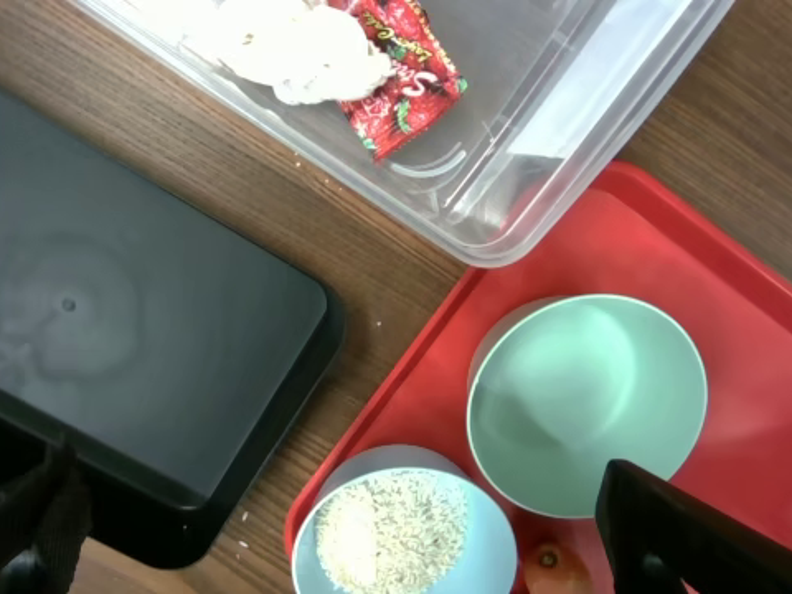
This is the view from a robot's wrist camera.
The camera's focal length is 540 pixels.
Q: If arms enter from the left and right edges of the photo and the nearer arm always does the grasp, should the right arm take the black tray at pixel (47,311)?
A: No
Q: Which image half, left or right, should the arm drop a lid in so it is on the other side from the part of the red tray at pixel (776,467)?
A: Left
